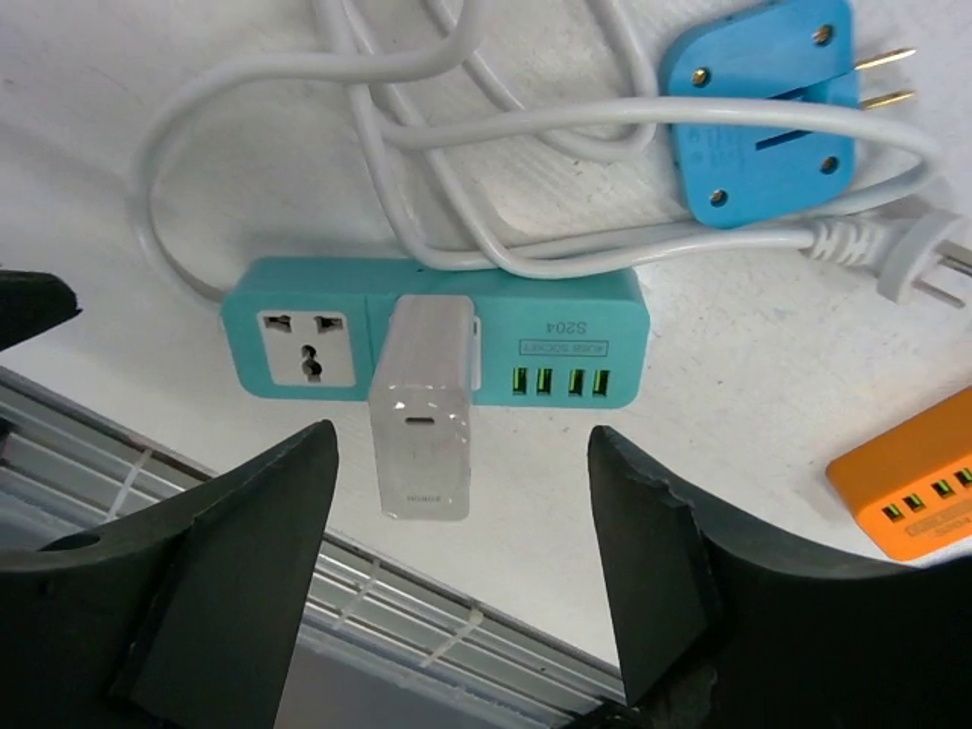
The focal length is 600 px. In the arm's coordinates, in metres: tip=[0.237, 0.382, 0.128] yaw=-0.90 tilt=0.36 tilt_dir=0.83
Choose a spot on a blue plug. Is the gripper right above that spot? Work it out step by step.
Blue plug: at (784, 49)
Where the gripper would land: (470, 384)
Error right in the picture ≈ 0.091 m
Error up in the picture ≈ 0.085 m
Picture right, in the arm's axes = (cos(yaw), sin(yaw)) = (cos(-0.90), sin(-0.90)) = (0.622, -0.783)
Picture up, in the arm's axes = (-sin(yaw), cos(yaw)) = (0.783, 0.622)
Move = error right × picture right + error up × picture up = 0.091 × (0.622, -0.783) + 0.085 × (0.783, 0.622) = (0.123, -0.018) m
Goal = tip + move = (0.237, 0.382) + (0.123, -0.018) = (0.360, 0.364) m
Distance to move = √(0.123² + (-0.018)²) = 0.124 m
Lined up (within 0.02 m)? 0.124 ≥ 0.02, so no
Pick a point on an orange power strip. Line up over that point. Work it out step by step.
Orange power strip: at (902, 485)
Where the gripper would land: (470, 384)
Error right in the picture ≈ 0.183 m
Error up in the picture ≈ -0.081 m
Picture right, in the arm's axes = (cos(yaw), sin(yaw)) = (cos(-0.90), sin(-0.90)) = (0.622, -0.783)
Picture up, in the arm's axes = (-sin(yaw), cos(yaw)) = (0.783, 0.622)
Move = error right × picture right + error up × picture up = 0.183 × (0.622, -0.783) + (-0.081) × (0.783, 0.622) = (0.050, -0.194) m
Goal = tip + move = (0.237, 0.382) + (0.050, -0.194) = (0.287, 0.188) m
Distance to move = √(0.050² + (-0.194)²) = 0.200 m
Lined up already (within 0.02 m)? 0.200 ≥ 0.02, so no
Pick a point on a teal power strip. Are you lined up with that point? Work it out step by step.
Teal power strip: at (562, 342)
Where the gripper would land: (470, 384)
Error right in the picture ≈ 0.030 m
Error up in the picture ≈ -0.012 m, ignoring height (the point only appears above the landing spot because of the viewpoint)
Picture right, in the arm's axes = (cos(yaw), sin(yaw)) = (cos(-0.90), sin(-0.90)) = (0.622, -0.783)
Picture up, in the arm's axes = (-sin(yaw), cos(yaw)) = (0.783, 0.622)
Move = error right × picture right + error up × picture up = 0.030 × (0.622, -0.783) + (-0.012) × (0.783, 0.622) = (0.009, -0.031) m
Goal = tip + move = (0.237, 0.382) + (0.009, -0.031) = (0.246, 0.351) m
Distance to move = √(0.009² + (-0.031)²) = 0.032 m
Lined up (within 0.02 m)? 0.032 ≥ 0.02, so no
